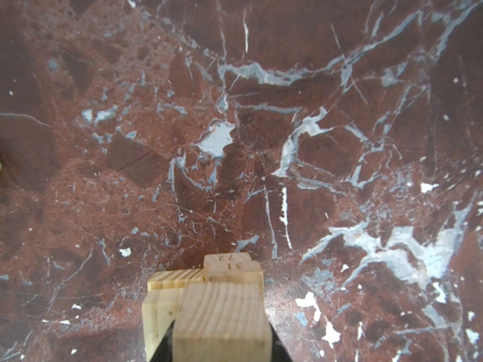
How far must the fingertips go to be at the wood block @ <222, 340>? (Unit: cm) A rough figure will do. 3 centimetres
